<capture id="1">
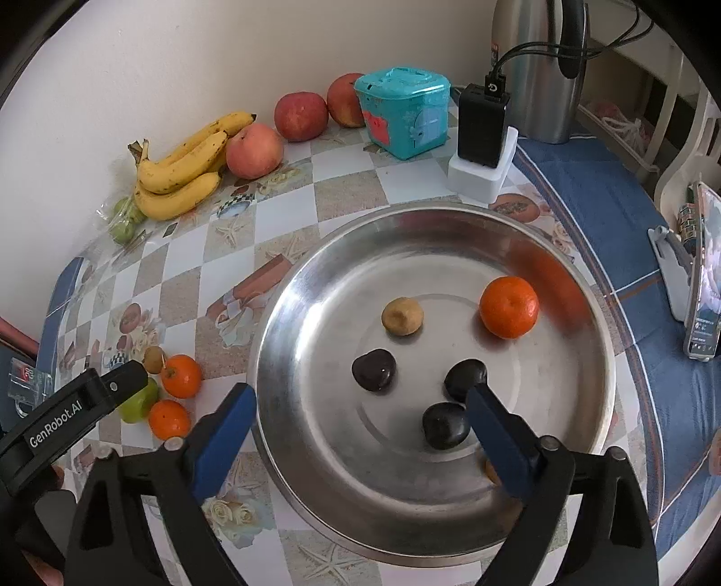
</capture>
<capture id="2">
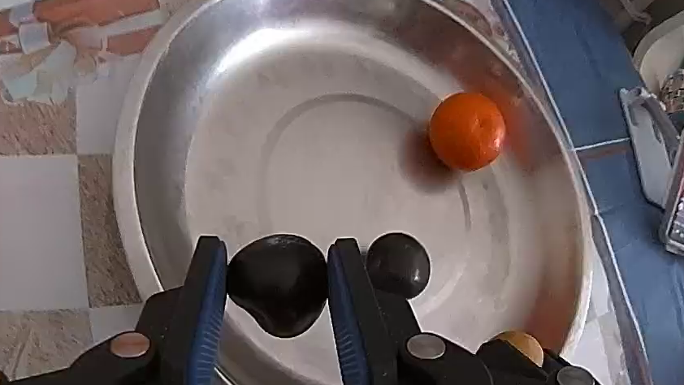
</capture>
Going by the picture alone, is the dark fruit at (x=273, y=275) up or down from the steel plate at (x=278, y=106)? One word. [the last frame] down
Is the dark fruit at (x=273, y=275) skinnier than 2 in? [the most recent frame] Yes.
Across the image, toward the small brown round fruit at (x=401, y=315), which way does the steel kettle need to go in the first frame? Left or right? left
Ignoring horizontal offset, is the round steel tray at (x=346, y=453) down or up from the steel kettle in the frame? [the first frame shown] down
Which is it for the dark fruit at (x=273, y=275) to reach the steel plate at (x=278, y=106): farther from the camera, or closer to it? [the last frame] farther
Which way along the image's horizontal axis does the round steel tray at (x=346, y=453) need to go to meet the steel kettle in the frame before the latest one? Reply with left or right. right
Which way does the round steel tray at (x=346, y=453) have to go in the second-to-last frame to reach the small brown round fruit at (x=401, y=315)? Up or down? up
